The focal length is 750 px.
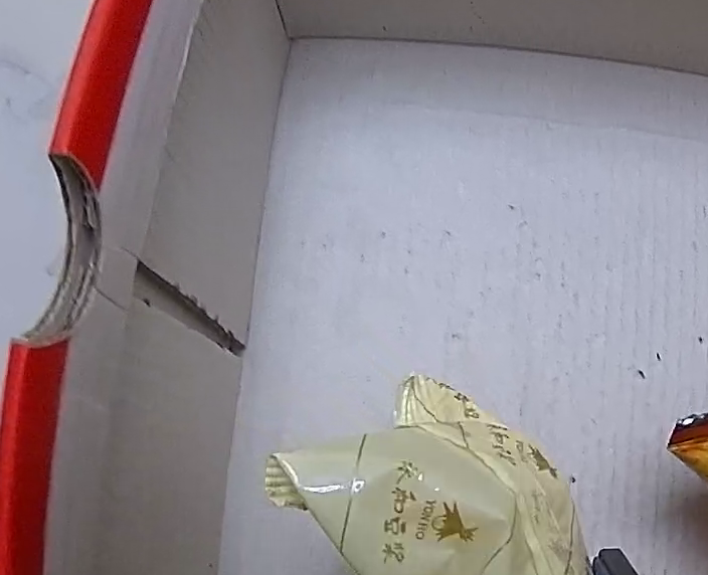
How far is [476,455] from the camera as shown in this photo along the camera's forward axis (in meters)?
0.13

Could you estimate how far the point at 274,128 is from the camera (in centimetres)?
22.1

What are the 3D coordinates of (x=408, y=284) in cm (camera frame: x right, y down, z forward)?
(1.5, -0.1, 20.6)

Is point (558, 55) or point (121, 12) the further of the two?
point (558, 55)

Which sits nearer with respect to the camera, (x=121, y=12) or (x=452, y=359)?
(x=121, y=12)

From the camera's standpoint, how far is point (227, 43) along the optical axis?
6.69 inches

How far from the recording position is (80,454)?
0.363 feet

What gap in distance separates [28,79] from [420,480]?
207 mm

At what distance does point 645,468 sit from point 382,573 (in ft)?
0.33

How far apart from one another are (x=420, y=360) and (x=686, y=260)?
0.08 m

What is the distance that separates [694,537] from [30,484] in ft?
0.54

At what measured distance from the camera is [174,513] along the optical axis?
0.16 metres

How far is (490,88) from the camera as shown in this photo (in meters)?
0.22

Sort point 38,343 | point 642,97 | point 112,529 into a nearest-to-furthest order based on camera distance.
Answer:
point 38,343 → point 112,529 → point 642,97

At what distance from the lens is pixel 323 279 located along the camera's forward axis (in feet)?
0.69

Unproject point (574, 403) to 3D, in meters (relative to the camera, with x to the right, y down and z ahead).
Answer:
(0.058, 0.030, 0.192)

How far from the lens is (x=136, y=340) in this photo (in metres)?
0.13

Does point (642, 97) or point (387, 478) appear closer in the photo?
point (387, 478)

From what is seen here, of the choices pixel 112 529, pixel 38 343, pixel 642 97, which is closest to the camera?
pixel 38 343

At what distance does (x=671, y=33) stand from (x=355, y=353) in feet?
0.42

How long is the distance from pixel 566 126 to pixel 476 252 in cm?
4.8

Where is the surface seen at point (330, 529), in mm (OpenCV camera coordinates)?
(-5, 38, 117)

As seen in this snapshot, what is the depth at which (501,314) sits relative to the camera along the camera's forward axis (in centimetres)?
20.1
